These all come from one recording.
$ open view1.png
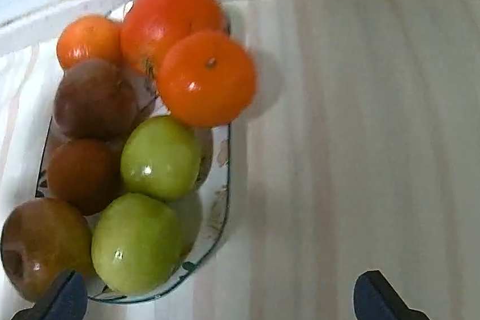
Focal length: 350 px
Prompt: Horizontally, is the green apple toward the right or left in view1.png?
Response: Left

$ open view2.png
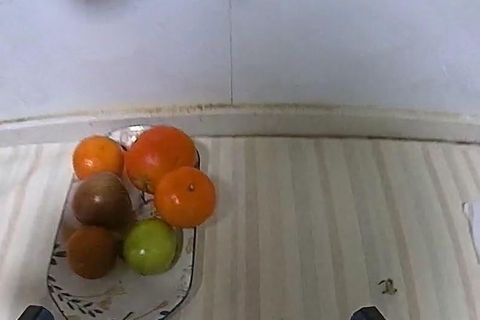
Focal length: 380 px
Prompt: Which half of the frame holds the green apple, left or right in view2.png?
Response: Left

